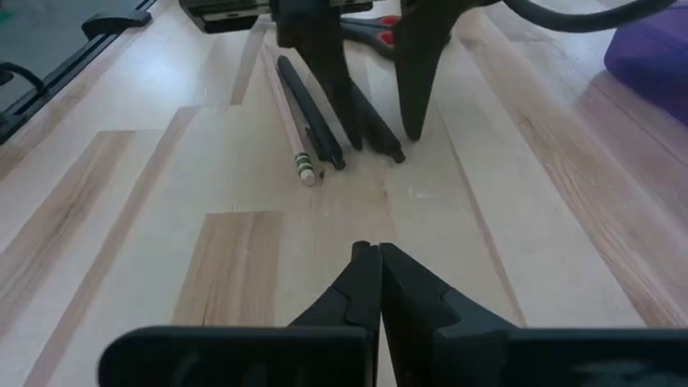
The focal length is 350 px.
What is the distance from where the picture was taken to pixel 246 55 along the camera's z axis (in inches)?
11.73

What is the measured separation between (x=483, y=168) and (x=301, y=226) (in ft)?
0.340

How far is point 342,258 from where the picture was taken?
0.151 meters

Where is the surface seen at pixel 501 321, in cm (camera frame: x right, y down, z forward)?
(2.7, 2.2, 6.0)

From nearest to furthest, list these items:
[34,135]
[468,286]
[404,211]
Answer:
[468,286] → [404,211] → [34,135]

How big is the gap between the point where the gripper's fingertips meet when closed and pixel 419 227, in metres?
0.059

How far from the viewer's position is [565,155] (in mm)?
197

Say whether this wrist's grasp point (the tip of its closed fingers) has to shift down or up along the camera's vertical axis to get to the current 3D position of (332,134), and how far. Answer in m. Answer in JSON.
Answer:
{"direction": "up", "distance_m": 0.054}

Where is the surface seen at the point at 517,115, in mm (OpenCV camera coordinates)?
(113, -52, 226)

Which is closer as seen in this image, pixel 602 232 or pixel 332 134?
pixel 602 232

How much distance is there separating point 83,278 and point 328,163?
124mm

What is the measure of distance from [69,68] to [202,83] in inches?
4.82

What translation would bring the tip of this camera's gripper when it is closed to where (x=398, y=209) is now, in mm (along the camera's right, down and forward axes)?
(16, -12, 61)

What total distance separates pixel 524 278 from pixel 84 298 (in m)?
0.178

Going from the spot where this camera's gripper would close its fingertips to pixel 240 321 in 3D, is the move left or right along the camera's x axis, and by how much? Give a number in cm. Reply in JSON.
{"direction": "left", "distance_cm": 5.0}

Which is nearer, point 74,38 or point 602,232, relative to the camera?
point 602,232

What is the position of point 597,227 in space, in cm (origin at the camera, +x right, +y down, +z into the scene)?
(11.7, 1.5, 16.0)

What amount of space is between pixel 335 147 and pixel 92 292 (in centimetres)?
13.1

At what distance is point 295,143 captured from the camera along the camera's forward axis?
206 mm

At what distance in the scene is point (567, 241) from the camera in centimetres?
15.5

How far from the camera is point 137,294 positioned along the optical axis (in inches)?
5.51

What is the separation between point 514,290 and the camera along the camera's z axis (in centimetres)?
13.8

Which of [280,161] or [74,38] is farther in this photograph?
[74,38]

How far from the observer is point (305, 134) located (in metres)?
0.212

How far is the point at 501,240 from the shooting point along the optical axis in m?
0.156

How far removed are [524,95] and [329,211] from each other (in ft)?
0.563

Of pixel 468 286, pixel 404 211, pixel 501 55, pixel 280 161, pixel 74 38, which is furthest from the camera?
pixel 74 38
